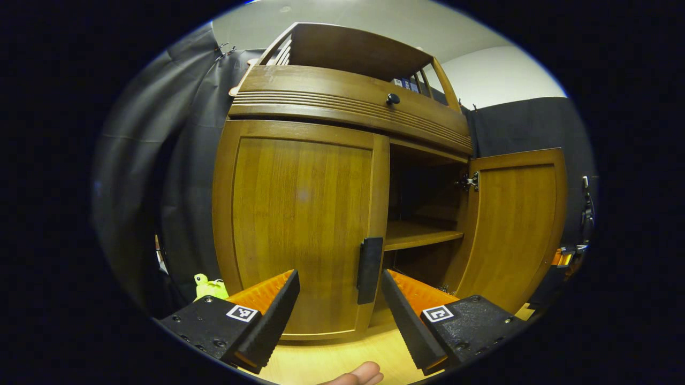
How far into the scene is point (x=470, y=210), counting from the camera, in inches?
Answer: 13.7 in
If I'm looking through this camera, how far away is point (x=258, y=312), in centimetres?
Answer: 6.5 cm
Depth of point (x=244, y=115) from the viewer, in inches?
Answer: 8.1 in
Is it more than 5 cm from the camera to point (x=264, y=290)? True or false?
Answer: True
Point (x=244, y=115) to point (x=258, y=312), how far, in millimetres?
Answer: 279 mm
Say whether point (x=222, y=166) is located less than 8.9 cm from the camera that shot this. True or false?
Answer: False
